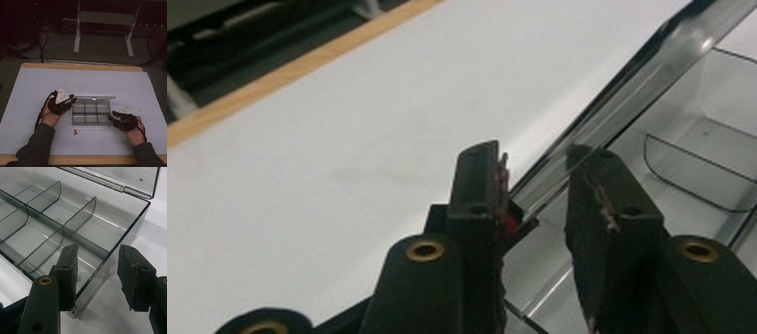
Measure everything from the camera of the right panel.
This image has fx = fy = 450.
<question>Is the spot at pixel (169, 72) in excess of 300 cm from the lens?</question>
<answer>nope</answer>
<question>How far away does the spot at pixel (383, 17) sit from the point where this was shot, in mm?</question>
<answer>449</answer>
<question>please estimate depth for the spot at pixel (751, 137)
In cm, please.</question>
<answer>23.7</answer>
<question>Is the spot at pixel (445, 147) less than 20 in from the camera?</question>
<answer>yep</answer>
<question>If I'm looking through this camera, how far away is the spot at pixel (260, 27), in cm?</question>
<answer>187.7</answer>
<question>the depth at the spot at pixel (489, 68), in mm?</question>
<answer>329</answer>
